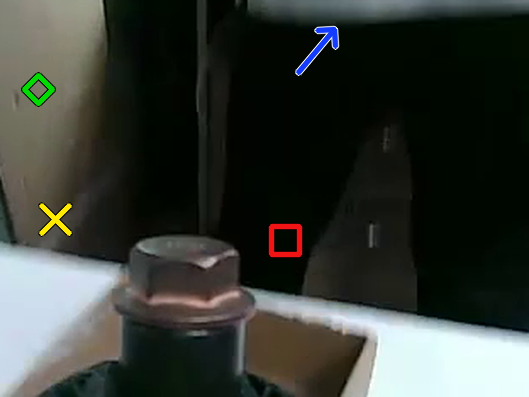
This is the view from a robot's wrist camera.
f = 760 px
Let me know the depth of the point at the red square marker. 1.027 meters
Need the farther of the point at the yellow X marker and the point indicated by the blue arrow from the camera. The point at the yellow X marker
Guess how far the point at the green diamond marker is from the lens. 1.200 meters
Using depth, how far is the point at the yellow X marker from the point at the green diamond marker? 0.225 meters
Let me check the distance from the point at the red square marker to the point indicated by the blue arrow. 0.331 meters
